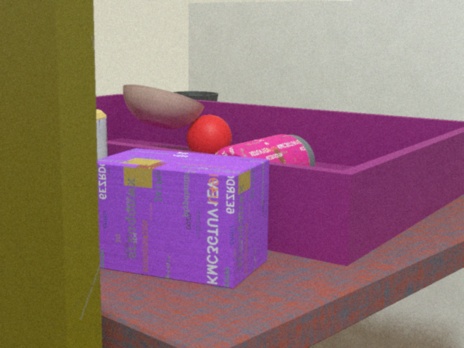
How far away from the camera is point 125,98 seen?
3.283 feet

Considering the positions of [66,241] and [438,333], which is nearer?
[66,241]

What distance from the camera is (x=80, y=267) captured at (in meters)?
0.340

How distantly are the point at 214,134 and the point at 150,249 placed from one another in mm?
456

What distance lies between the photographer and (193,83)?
5.681ft

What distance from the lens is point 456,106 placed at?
4.262ft

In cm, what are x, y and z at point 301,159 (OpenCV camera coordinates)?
(7.7, -1.6, 80.8)

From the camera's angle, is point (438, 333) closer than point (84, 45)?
No

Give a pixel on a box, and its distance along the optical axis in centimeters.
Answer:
[183, 215], 54.3 centimeters

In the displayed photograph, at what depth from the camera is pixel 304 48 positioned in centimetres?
150.3

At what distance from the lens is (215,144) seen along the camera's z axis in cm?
100.3

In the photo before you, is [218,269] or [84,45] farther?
[218,269]

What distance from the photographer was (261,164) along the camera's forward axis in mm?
572

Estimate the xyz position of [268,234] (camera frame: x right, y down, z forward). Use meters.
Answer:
(0.031, 0.052, 0.630)

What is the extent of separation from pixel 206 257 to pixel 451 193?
37.7 cm

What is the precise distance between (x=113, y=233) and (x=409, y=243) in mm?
265

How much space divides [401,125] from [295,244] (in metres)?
0.396

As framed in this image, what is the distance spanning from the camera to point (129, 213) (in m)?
0.561
